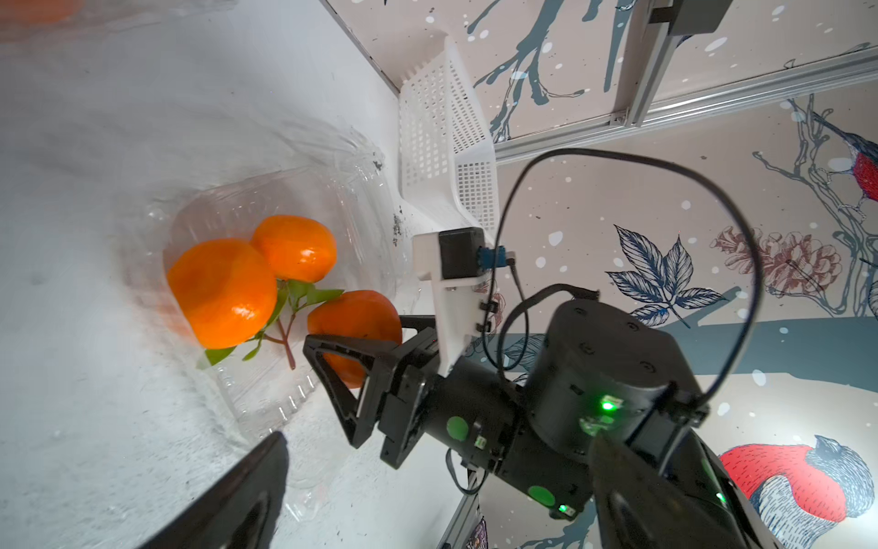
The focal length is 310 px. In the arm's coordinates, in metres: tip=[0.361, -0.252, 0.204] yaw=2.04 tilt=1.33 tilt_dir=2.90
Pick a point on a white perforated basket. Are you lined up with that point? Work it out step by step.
White perforated basket: at (446, 145)
Going straight down, the gripper lands at: (95, 423)
Gap right in the image ≈ 0.237 m
Gap up in the image ≈ 0.323 m
Image right, in the arm's axes = (cos(yaw), sin(yaw)) = (cos(2.04), sin(2.04)) = (-0.452, 0.892)
Image up, in the arm's axes = (-sin(yaw), cos(yaw)) = (-0.892, -0.452)
Move = gap right · image right + gap up · image up = 0.237 · (-0.452, 0.892) + 0.323 · (-0.892, -0.452) = (-0.395, 0.065) m
Goal = tip + move = (0.361, -0.252) + (-0.395, 0.065) = (-0.034, -0.187) m
Length of the move = √((-0.395)² + 0.065²) = 0.400 m
Lined up (within 0.02 m)? 0.400 ≥ 0.02, so no
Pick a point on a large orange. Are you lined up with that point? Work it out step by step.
Large orange: at (297, 244)
Going straight down, the gripper lands at: (95, 423)
Gap right in the image ≈ 0.053 m
Gap up in the image ≈ 0.107 m
Image right, in the arm's axes = (cos(yaw), sin(yaw)) = (cos(2.04), sin(2.04)) = (-0.452, 0.892)
Image up, in the arm's axes = (-sin(yaw), cos(yaw)) = (-0.892, -0.452)
Move = gap right · image right + gap up · image up = 0.053 · (-0.452, 0.892) + 0.107 · (-0.892, -0.452) = (-0.119, -0.001) m
Goal = tip + move = (0.361, -0.252) + (-0.119, -0.001) = (0.242, -0.253) m
Length of the move = √((-0.119)² + (-0.001)²) = 0.119 m
Lined up (within 0.02 m)? 0.119 ≥ 0.02, so no
